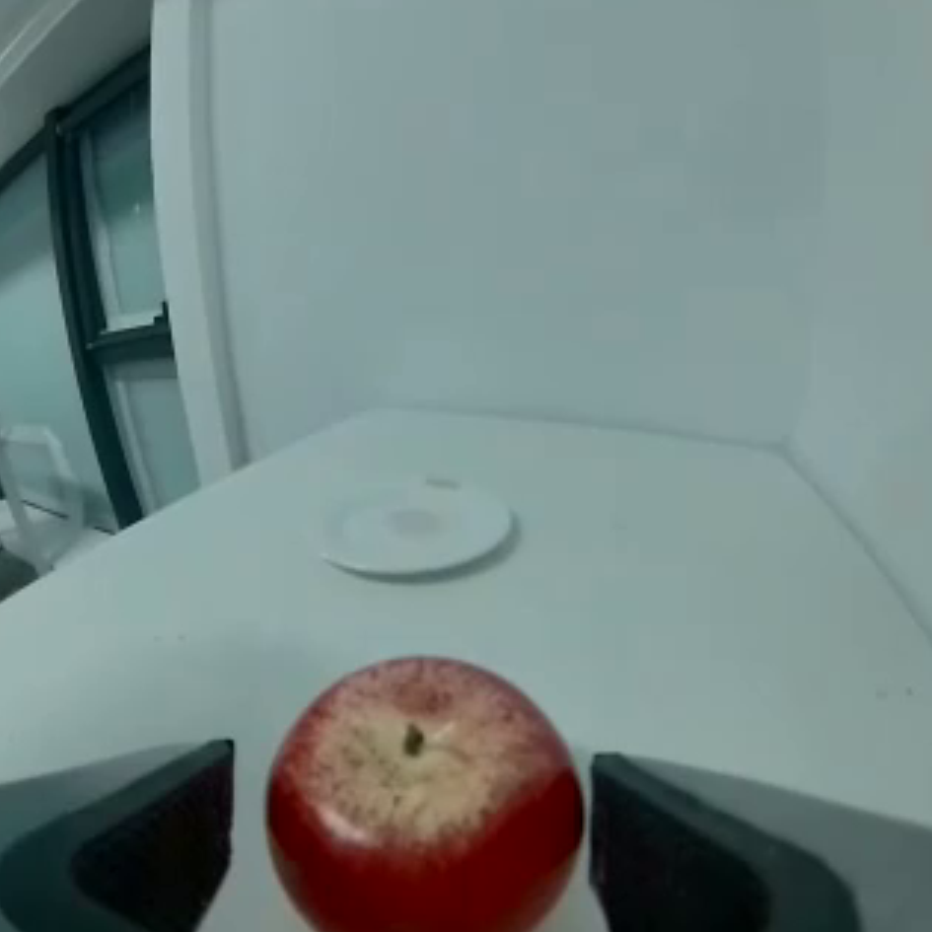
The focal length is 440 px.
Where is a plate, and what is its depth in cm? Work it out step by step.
Position in the image: (418, 528)
Edges: (323, 528), (510, 528)
Span in the image = 510 − 323 = 187 px
Actual span ≈ 13.8 cm
Distance = focal length × actual span / span in the image = 440 × 13.8 / 187 = 32.5 cm
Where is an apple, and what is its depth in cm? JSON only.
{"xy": [424, 815], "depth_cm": 6.9}
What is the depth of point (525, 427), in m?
0.57
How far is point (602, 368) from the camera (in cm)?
55.0
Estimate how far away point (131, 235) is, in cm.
116.6
